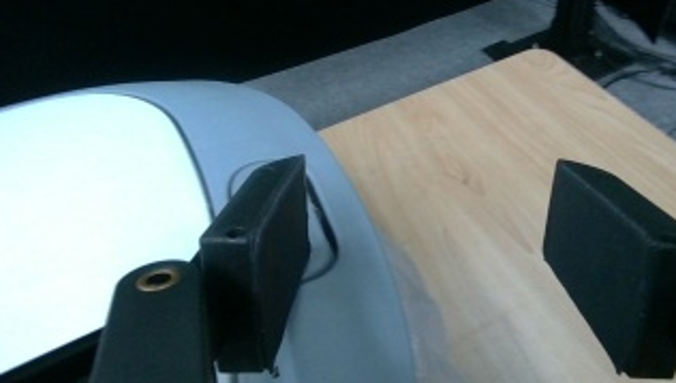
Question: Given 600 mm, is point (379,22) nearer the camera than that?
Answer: no

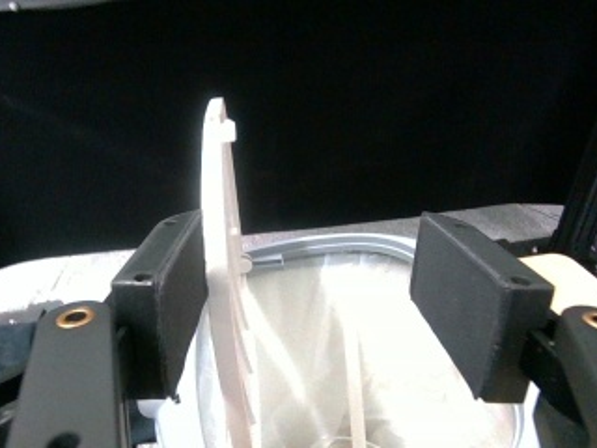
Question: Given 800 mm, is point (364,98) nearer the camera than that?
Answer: no

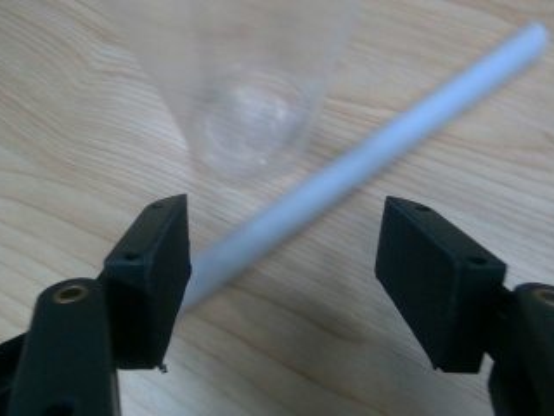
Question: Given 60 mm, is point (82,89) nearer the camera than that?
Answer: no

